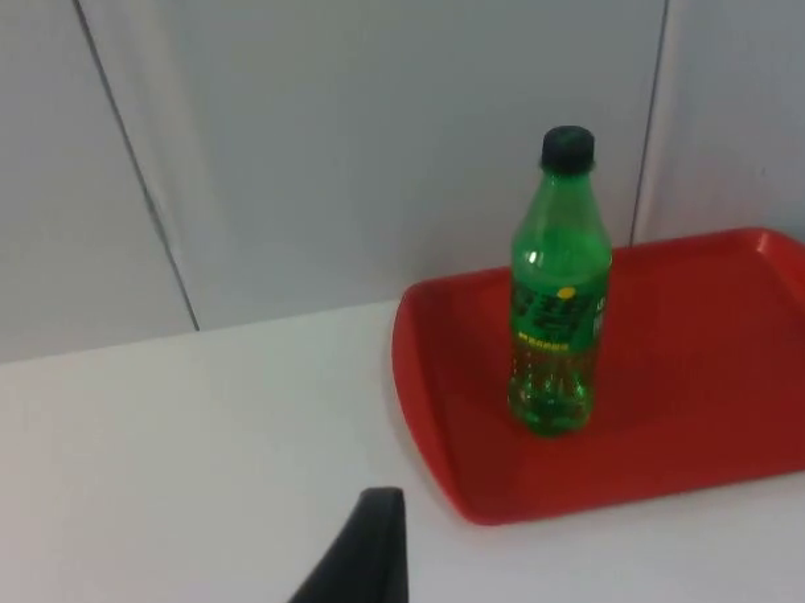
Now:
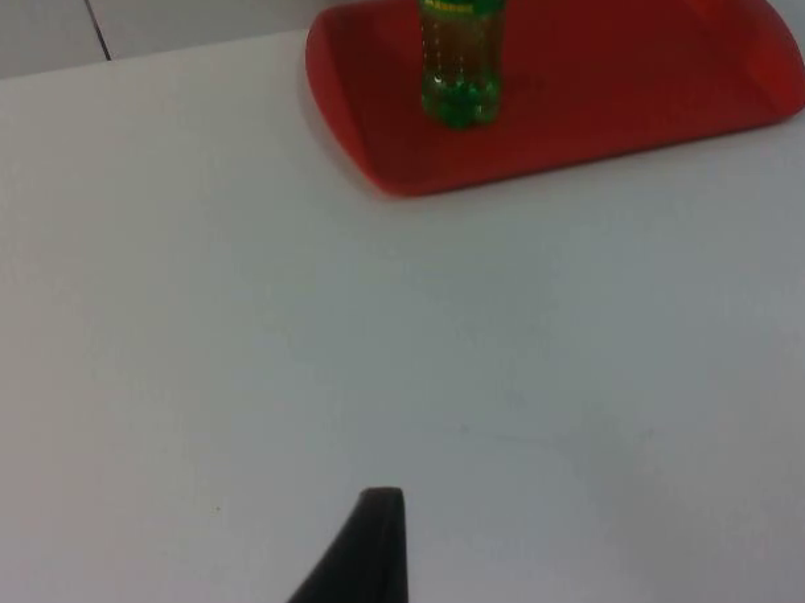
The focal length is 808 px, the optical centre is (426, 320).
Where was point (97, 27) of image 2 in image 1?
[188, 301]
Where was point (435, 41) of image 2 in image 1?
[528, 361]
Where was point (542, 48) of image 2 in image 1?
[636, 335]
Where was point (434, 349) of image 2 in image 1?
out of view
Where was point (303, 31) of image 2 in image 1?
[390, 299]
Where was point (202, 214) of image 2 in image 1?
[278, 531]
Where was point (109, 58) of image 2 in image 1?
[197, 328]
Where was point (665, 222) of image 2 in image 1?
[777, 580]
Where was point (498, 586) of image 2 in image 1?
out of view
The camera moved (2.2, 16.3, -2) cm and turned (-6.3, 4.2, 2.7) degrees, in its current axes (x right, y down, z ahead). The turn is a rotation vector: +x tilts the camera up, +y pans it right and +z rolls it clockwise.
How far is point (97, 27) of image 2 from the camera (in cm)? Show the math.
Same point in image 1: (188, 301)
Lens distortion: small
Without the rotation = (188, 301) rotated by (6.3, -4.2, -2.7) degrees = (117, 223)
Parallax in y = 223 - 27 = 196 px
Pixels from centre = 223 - 320 = -97 px
Depth = (focal length · move down - pixels from centre · move ahead) / parallax = (808 · 16.3 - (-97) · (-2)) / 196 = (13170.4 - 194) / 196 = 12976.4 / 196 = 66.2 cm
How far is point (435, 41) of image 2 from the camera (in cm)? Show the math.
Same point in image 1: (528, 361)
Lens distortion: small
Without the rotation = (528, 361) rotated by (6.3, -4.2, -2.7) degrees = (468, 269)
Parallax in y = 269 - 41 = 228 px
Pixels from centre = 269 - 320 = -51 px
Depth = (focal length · move down - pixels from centre · move ahead) / parallax = (808 · 16.3 - (-51) · (-2)) / 228 = (13170.4 - 102) / 228 = 13068.4 / 228 = 57.3 cm
